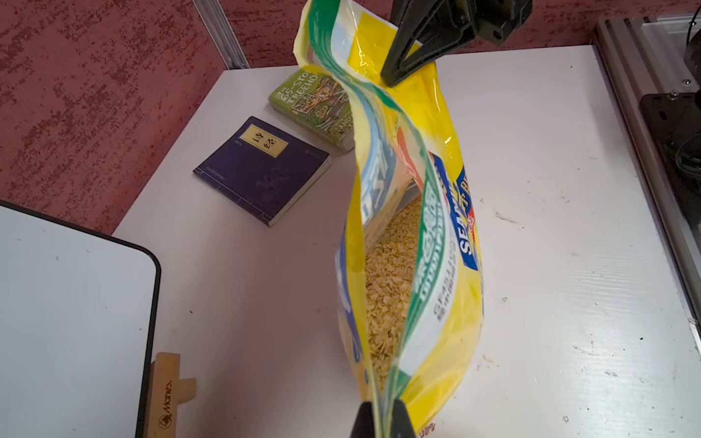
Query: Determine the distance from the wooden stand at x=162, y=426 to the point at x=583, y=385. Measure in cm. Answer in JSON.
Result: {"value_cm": 35.9}
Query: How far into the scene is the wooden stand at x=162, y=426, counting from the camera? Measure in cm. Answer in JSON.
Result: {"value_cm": 28.5}
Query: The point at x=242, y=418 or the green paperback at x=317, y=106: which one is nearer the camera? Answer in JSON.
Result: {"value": "point at x=242, y=418"}
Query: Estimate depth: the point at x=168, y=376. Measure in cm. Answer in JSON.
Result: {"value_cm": 31.1}
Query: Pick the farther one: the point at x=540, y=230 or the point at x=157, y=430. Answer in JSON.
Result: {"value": "point at x=540, y=230"}
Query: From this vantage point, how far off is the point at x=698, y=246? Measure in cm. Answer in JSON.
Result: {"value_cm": 31.1}
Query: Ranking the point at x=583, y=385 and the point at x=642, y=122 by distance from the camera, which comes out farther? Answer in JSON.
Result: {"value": "point at x=642, y=122"}
